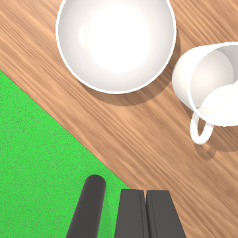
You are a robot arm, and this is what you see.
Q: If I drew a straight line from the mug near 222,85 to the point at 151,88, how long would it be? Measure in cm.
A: 10.3 centimetres
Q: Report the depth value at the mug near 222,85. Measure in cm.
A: 38.0 centimetres
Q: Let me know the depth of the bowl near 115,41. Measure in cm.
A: 37.1 centimetres
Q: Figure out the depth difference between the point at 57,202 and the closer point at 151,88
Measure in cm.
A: 72.7 centimetres
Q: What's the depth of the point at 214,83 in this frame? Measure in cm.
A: 38.0 centimetres
